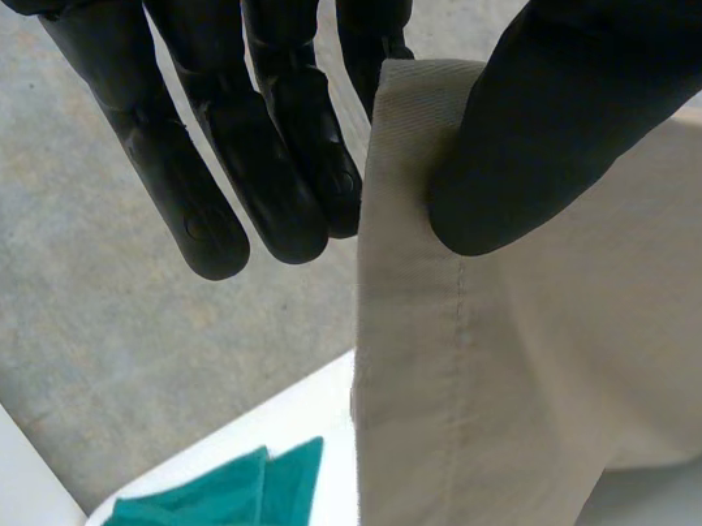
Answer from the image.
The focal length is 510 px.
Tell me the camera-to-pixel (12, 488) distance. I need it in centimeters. 55.5
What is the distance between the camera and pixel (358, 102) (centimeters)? 68.5
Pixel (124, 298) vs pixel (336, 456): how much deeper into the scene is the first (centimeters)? 17.6
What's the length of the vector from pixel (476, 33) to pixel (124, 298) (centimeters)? 59.2
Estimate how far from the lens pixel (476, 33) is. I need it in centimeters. 70.9
